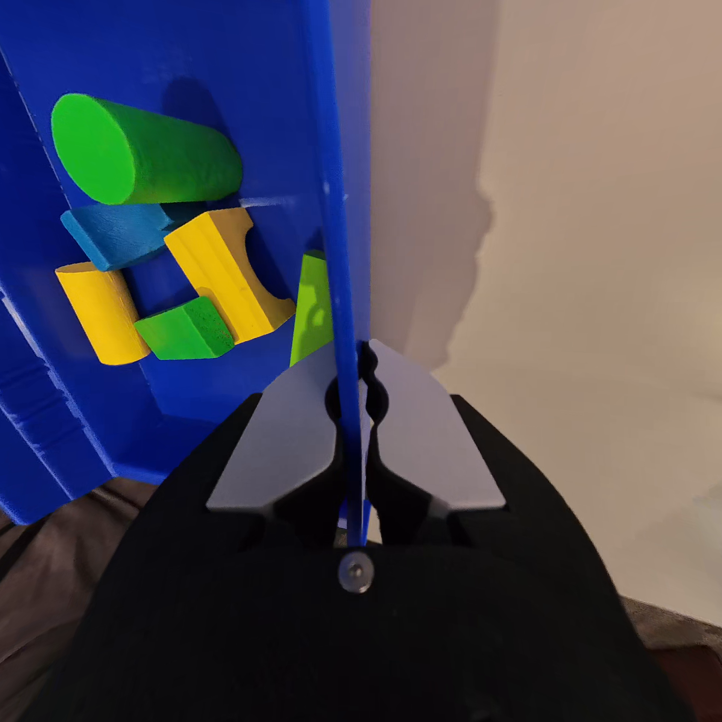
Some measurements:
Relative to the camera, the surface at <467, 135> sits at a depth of 6.0 inches.
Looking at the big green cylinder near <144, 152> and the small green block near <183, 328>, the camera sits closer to the big green cylinder.
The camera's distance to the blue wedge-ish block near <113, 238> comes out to 6.0 inches.
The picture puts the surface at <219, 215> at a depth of 5.5 inches.
